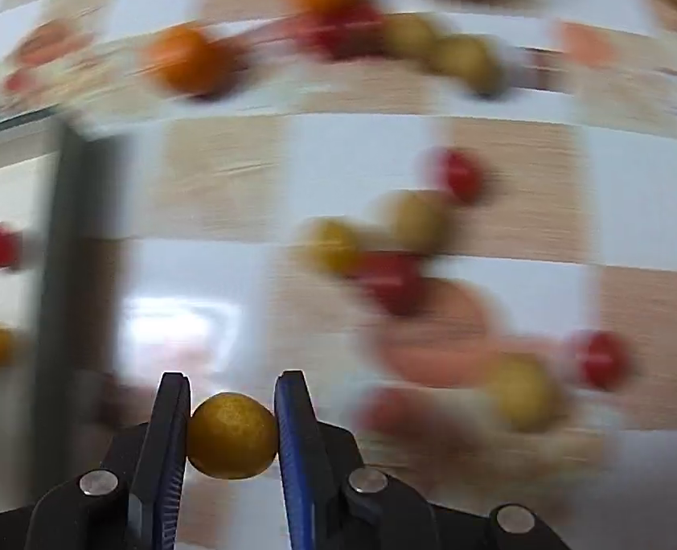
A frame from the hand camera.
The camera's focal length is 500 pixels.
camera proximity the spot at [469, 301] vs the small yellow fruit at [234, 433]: The small yellow fruit at [234, 433]
